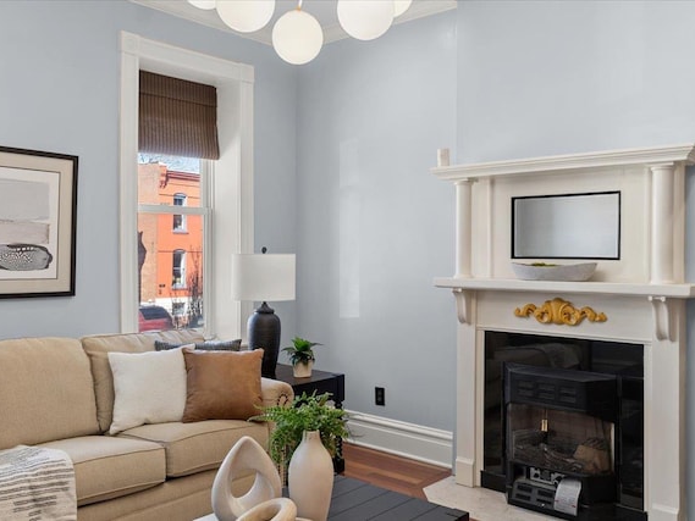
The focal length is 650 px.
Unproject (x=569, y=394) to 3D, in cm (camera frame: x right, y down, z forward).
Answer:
(111, 67, 323)

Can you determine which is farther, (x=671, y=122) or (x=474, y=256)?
(x=474, y=256)

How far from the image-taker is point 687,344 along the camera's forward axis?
3.03m

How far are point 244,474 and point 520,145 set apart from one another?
7.41ft

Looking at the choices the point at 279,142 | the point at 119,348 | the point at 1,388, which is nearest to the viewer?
the point at 1,388

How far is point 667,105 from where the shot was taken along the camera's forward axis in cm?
308

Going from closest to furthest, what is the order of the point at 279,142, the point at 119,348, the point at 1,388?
the point at 1,388 < the point at 119,348 < the point at 279,142

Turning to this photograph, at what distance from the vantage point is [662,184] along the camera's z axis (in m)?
2.94

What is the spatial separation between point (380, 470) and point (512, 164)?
2041 mm

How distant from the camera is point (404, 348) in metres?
4.31

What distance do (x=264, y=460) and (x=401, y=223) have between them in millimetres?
2537

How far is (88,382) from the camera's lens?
3112 millimetres

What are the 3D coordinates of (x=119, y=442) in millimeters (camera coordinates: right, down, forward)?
(-1011, 805, 2847)

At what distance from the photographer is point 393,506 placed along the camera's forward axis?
2373mm

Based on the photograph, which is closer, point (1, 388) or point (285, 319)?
point (1, 388)

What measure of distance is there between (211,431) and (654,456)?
2.08 meters

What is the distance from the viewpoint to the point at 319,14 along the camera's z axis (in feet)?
14.2

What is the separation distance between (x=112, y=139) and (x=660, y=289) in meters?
3.05

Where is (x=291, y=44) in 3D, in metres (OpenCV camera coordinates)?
(-0.19, -0.73, 2.17)

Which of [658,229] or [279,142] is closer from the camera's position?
[658,229]

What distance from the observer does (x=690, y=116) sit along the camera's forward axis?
301 cm

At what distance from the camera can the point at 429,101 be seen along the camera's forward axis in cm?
419

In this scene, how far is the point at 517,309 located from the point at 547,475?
34.0 inches
